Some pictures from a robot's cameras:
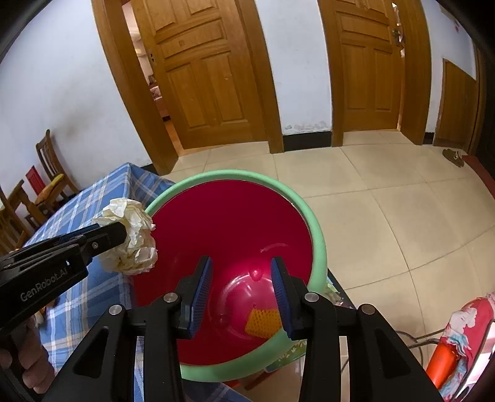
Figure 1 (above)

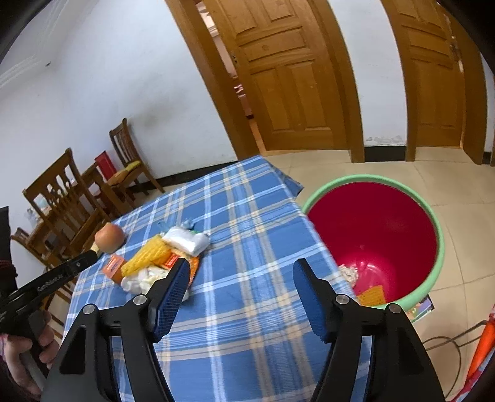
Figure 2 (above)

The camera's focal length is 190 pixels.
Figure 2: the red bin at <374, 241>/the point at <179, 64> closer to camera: The red bin at <374, 241>
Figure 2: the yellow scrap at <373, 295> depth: 333 millimetres
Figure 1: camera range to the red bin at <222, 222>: 300 millimetres
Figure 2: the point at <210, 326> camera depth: 186 millimetres
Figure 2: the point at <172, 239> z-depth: 266 millimetres
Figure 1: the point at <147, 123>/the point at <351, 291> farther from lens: The point at <147, 123>
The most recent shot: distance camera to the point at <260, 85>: 1326 millimetres
